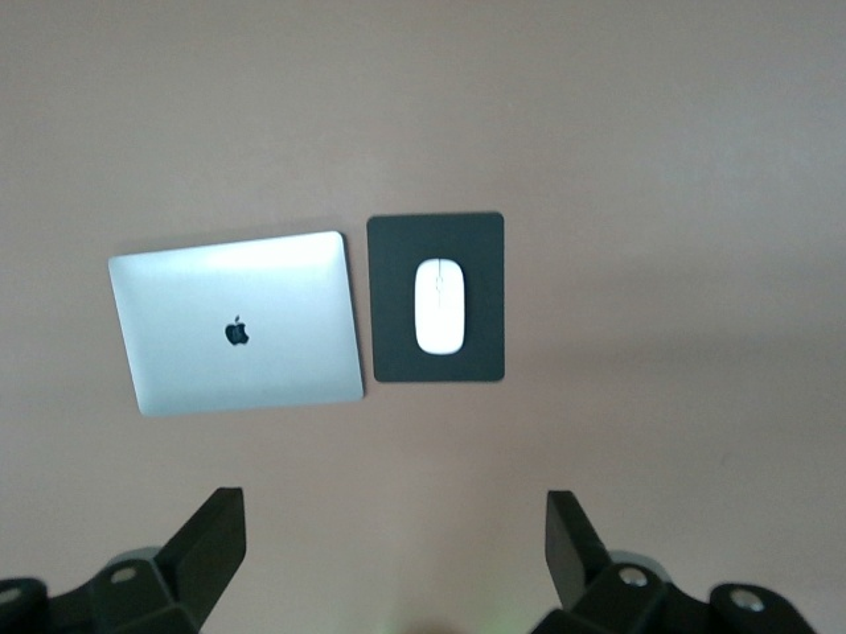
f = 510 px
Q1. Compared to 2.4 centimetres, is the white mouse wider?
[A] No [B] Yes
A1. [B]

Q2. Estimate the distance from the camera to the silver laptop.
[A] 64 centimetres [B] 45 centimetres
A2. [A]

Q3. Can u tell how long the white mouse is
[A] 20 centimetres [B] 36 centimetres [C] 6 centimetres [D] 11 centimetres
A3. [D]

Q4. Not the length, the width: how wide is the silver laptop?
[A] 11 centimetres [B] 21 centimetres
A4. [B]

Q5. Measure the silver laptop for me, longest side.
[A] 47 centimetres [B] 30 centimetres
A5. [B]

